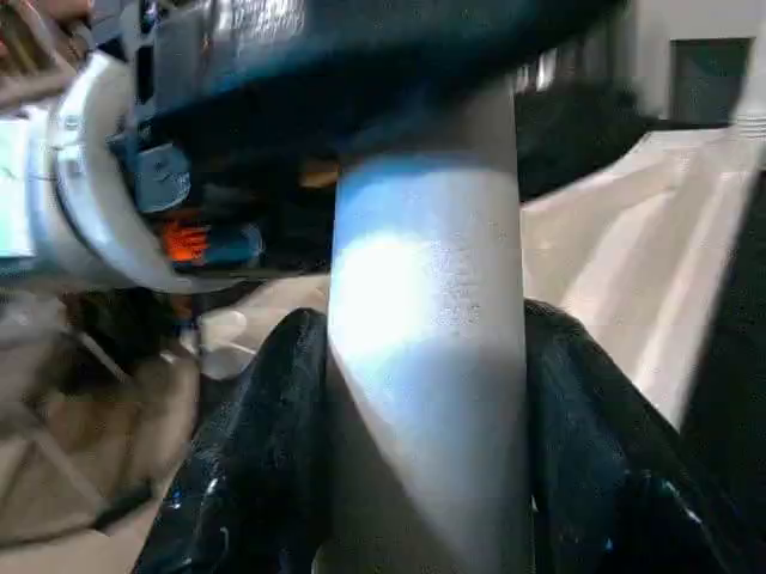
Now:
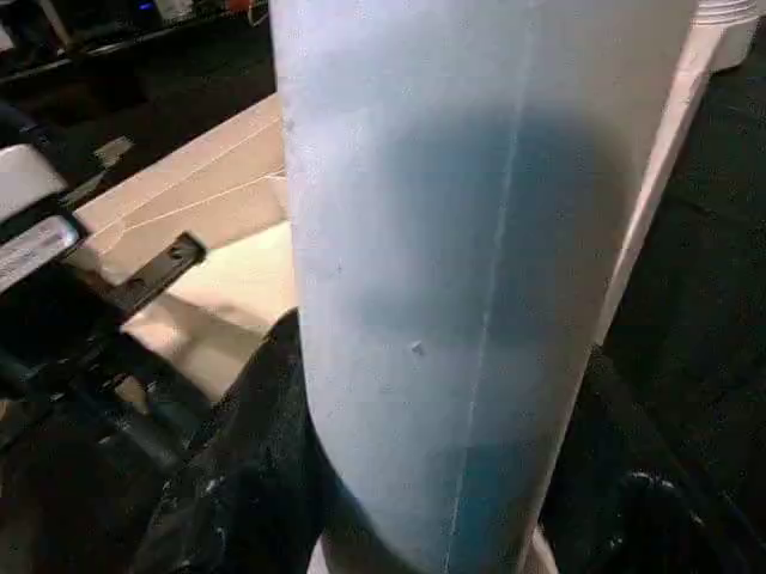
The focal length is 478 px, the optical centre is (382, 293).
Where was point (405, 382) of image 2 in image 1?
out of view
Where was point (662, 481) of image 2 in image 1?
on the gripper
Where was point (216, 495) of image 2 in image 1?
on the gripper
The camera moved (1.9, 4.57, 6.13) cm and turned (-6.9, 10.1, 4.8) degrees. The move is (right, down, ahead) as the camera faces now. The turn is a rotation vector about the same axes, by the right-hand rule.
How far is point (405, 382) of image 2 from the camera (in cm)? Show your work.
Same point in image 1: out of view, so can't triangulate
Estimated depth ≈ 5.6 cm
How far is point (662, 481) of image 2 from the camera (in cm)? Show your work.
Same point in image 1: it moves with the camera, so can't triangulate
Estimated depth ≈ 5.8 cm
